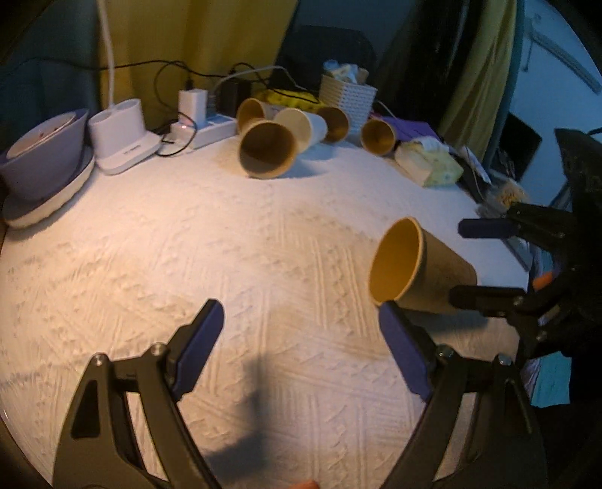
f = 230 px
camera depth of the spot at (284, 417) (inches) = 4
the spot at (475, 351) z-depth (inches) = 6
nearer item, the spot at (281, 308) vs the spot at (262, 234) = spot at (281, 308)
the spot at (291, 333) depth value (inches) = 6
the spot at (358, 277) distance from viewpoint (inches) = 8
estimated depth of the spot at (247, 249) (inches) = 8
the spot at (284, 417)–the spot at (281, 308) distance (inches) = 3
